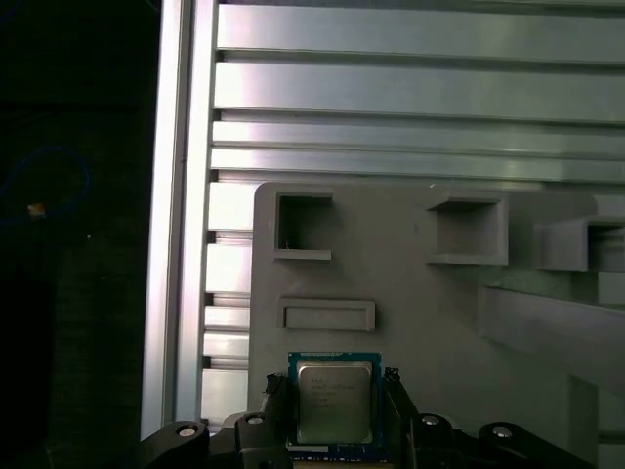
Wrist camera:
how wide would u say the small square cpu is
[1] 2.9 centimetres
[2] 4.8 centimetres
[3] 1.8 centimetres
1
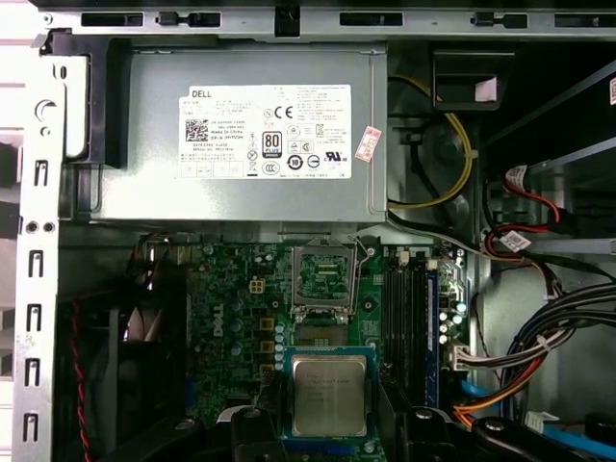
how wide would u say the large grey power supply is
[1] 45.2 centimetres
[2] 7.9 centimetres
[3] 25.2 centimetres
[4] 14.1 centimetres
2
